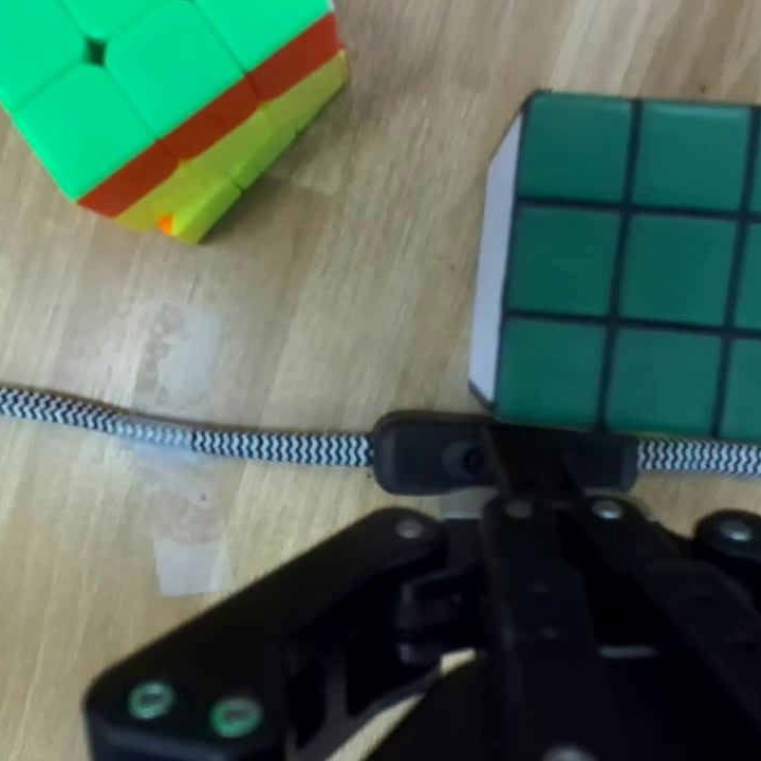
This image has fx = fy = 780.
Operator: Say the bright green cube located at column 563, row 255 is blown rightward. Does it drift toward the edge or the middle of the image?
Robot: The edge
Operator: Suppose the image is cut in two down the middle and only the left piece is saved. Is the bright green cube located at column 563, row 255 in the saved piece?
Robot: No
